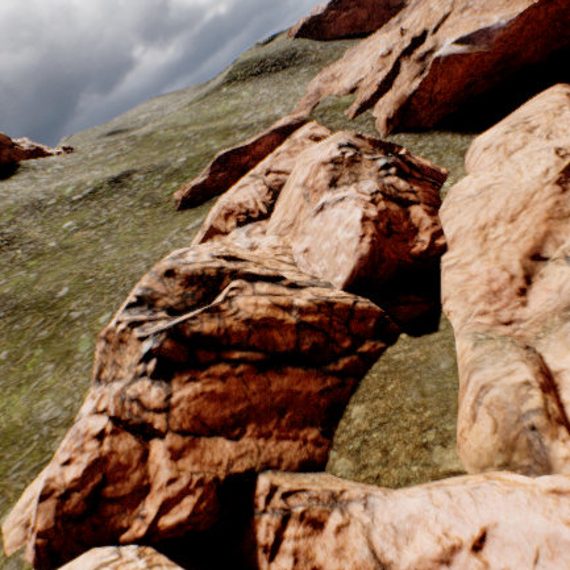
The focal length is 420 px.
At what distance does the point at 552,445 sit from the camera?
12.5 m

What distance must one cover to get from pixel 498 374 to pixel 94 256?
1443 inches

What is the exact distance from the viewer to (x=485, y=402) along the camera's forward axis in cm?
1489

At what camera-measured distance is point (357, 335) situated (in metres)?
20.8

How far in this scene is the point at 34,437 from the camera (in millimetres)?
25320

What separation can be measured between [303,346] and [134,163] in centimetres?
4690

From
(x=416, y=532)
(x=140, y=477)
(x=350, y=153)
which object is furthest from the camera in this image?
(x=350, y=153)

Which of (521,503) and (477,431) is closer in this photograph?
(521,503)

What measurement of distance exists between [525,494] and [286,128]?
1704 inches

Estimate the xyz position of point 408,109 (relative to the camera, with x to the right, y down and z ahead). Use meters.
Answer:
(11.88, -16.66, 38.77)

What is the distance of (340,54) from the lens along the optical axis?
217 ft

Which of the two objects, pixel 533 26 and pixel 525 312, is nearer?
pixel 525 312

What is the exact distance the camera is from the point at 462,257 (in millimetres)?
21584

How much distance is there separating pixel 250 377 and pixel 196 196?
29.6 m

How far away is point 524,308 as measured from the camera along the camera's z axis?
18506 mm

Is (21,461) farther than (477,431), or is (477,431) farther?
(21,461)

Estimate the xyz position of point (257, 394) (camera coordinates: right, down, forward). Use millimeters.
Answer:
(-1085, 4695, 18435)

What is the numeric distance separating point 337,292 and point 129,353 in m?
10.5

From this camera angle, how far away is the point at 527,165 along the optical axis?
23462 millimetres

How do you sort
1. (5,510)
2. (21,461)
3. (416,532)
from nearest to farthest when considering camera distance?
(416,532), (5,510), (21,461)

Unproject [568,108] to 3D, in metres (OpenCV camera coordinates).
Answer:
(18.63, -11.61, 25.49)

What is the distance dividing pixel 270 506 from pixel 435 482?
20.0 ft

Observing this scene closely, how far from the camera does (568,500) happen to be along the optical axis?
36.4 feet
